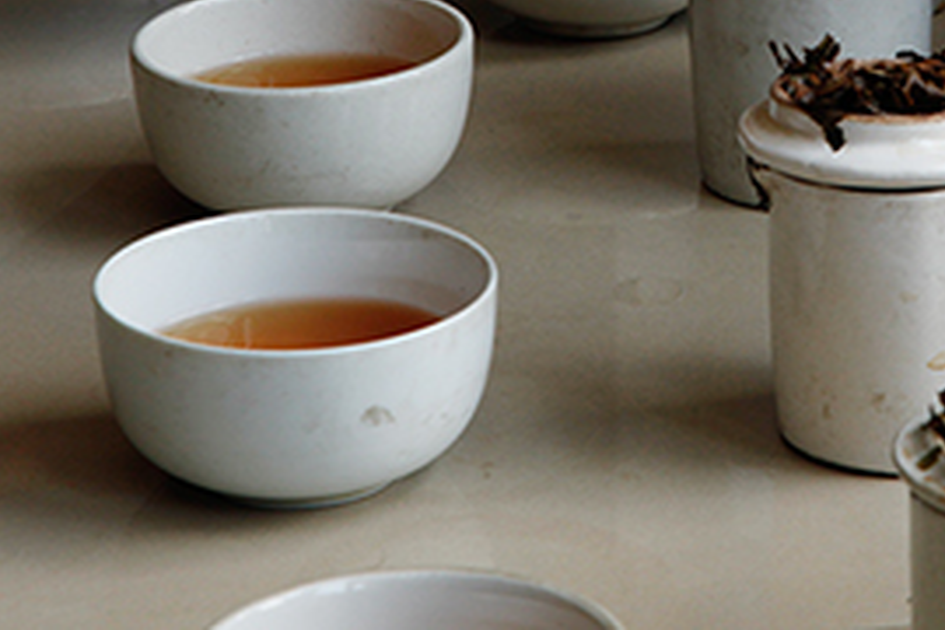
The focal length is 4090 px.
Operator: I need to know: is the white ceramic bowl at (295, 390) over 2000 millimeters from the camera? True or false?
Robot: False.
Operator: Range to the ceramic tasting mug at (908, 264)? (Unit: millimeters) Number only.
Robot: 981
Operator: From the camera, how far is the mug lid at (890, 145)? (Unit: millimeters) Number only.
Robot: 978
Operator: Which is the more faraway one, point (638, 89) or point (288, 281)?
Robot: point (638, 89)
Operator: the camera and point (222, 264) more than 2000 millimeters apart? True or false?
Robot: False.
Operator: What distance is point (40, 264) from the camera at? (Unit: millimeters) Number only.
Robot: 1120
